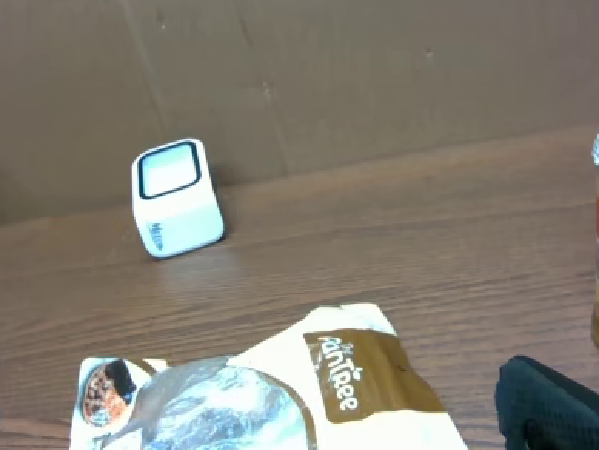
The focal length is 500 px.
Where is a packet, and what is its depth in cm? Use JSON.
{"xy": [316, 406], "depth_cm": 27.5}
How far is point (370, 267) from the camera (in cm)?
43.3
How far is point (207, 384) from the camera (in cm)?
29.6
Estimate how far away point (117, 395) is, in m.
0.335
